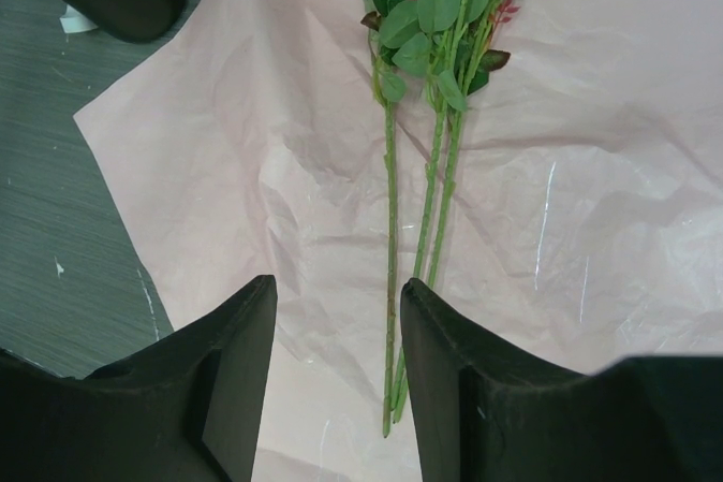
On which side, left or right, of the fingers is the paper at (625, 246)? right
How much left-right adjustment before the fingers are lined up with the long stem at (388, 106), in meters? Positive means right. +0.04
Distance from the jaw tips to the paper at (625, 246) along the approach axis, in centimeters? 11
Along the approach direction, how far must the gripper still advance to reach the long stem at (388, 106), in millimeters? 225
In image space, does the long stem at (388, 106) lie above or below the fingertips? above
